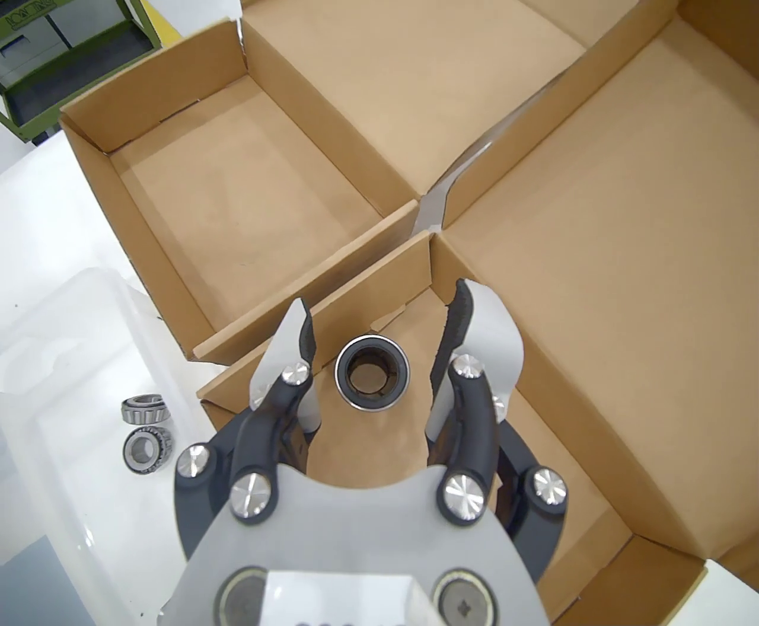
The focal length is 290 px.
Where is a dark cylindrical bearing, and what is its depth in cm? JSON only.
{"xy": [378, 351], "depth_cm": 20.1}
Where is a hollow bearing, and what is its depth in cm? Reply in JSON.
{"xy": [146, 409], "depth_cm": 21.2}
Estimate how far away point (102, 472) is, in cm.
22.7
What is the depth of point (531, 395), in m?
0.234
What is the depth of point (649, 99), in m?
0.155
